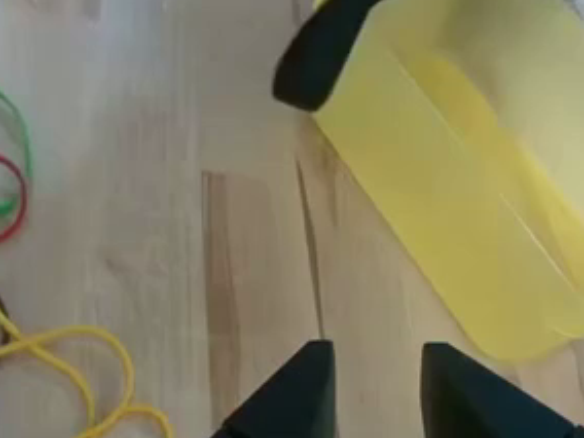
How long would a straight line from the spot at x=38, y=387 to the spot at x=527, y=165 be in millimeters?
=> ~258 mm
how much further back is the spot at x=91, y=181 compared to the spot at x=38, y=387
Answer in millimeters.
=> ~51 mm
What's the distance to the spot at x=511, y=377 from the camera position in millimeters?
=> ~272 mm
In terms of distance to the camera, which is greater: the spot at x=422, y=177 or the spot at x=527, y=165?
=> the spot at x=527, y=165
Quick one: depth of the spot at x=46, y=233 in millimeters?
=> ~247 mm
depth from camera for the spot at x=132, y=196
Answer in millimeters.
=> ~267 mm
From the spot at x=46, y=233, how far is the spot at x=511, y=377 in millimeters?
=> ~192 mm
